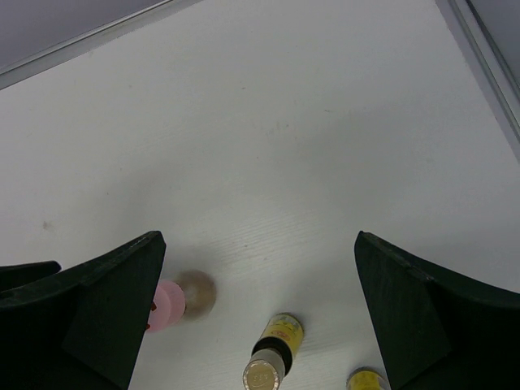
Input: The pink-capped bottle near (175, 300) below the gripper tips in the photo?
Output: yes
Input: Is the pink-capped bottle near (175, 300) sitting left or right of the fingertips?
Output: left
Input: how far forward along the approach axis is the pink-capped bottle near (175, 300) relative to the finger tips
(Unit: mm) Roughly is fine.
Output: 45
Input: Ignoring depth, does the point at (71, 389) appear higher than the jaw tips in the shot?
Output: no
